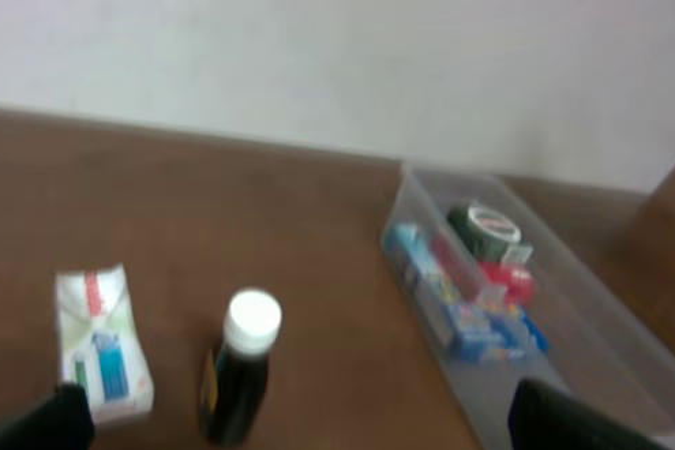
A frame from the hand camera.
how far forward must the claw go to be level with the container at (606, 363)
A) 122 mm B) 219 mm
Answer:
B
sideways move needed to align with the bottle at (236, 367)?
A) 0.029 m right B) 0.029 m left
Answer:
B
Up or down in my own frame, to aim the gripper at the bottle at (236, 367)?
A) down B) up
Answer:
A
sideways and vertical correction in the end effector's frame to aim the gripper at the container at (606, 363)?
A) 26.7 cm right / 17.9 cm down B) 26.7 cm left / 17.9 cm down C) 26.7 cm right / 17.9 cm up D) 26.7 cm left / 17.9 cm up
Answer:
A
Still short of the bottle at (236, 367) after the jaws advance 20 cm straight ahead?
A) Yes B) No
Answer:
B
